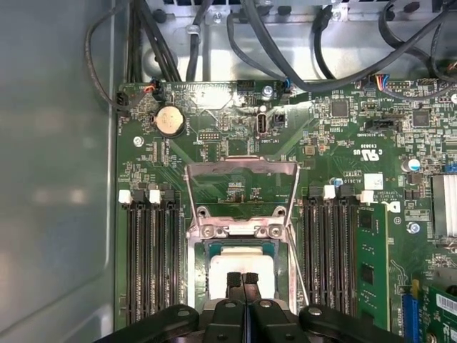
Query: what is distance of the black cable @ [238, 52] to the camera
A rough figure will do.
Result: 0.21 m
